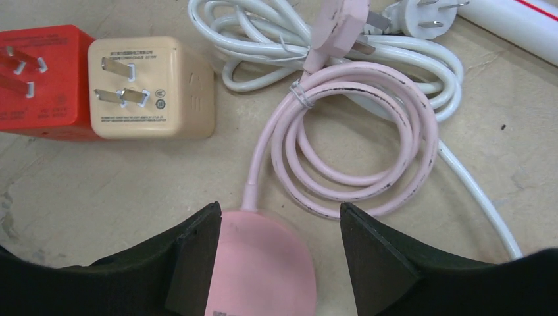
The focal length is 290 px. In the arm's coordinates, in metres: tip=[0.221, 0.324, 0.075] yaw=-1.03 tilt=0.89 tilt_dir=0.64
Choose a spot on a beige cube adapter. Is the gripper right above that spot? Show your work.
Beige cube adapter: at (151, 85)
Going straight down, the gripper lands at: (291, 204)
Gap right in the image ≈ -0.071 m
Gap up in the image ≈ 0.070 m
Image right, in the arm's axes = (cos(yaw), sin(yaw)) = (cos(-1.03), sin(-1.03)) = (0.515, -0.857)
Image up, in the arm's axes = (-sin(yaw), cos(yaw)) = (0.857, 0.515)
Move = gap right * image right + gap up * image up = -0.071 * (0.515, -0.857) + 0.070 * (0.857, 0.515) = (0.023, 0.097) m
Target = tip + move = (0.221, 0.324) + (0.023, 0.097) = (0.244, 0.421) m
Length of the move = sqrt(0.023^2 + 0.097^2) = 0.100 m
Lined up (within 0.02 m)? 0.100 >= 0.02, so no
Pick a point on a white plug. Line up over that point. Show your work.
White plug: at (421, 14)
Going straight down, the gripper lands at: (291, 204)
Gap right in the image ≈ 0.084 m
Gap up in the image ≈ 0.119 m
Image right, in the arm's axes = (cos(yaw), sin(yaw)) = (cos(-1.03), sin(-1.03)) = (0.515, -0.857)
Image up, in the arm's axes = (-sin(yaw), cos(yaw)) = (0.857, 0.515)
Move = gap right * image right + gap up * image up = 0.084 * (0.515, -0.857) + 0.119 * (0.857, 0.515) = (0.145, -0.011) m
Target = tip + move = (0.221, 0.324) + (0.145, -0.011) = (0.366, 0.313) m
Length of the move = sqrt(0.145^2 + (-0.011)^2) = 0.145 m
Lined up to begin with (within 0.02 m)? 0.145 >= 0.02, so no
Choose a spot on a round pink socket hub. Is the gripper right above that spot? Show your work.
Round pink socket hub: at (263, 270)
Going straight down, the gripper lands at: (291, 204)
Gap right in the image ≈ -0.016 m
Gap up in the image ≈ -0.040 m
Image right, in the arm's axes = (cos(yaw), sin(yaw)) = (cos(-1.03), sin(-1.03)) = (0.515, -0.857)
Image up, in the arm's axes = (-sin(yaw), cos(yaw)) = (0.857, 0.515)
Move = gap right * image right + gap up * image up = -0.016 * (0.515, -0.857) + (-0.040) * (0.857, 0.515) = (-0.043, -0.007) m
Target = tip + move = (0.221, 0.324) + (-0.043, -0.007) = (0.178, 0.317) m
Length of the move = sqrt((-0.043)^2 + (-0.007)^2) = 0.044 m
Lined up (within 0.02 m)? 0.044 >= 0.02, so no
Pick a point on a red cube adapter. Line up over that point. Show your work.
Red cube adapter: at (37, 79)
Going straight down, the gripper lands at: (291, 204)
Gap right in the image ≈ -0.142 m
Gap up in the image ≈ 0.076 m
Image right, in the arm's axes = (cos(yaw), sin(yaw)) = (cos(-1.03), sin(-1.03)) = (0.515, -0.857)
Image up, in the arm's axes = (-sin(yaw), cos(yaw)) = (0.857, 0.515)
Move = gap right * image right + gap up * image up = -0.142 * (0.515, -0.857) + 0.076 * (0.857, 0.515) = (-0.008, 0.161) m
Target = tip + move = (0.221, 0.324) + (-0.008, 0.161) = (0.213, 0.485) m
Length of the move = sqrt((-0.008)^2 + 0.161^2) = 0.161 m
Lined up to begin with (within 0.02 m)? 0.161 >= 0.02, so no
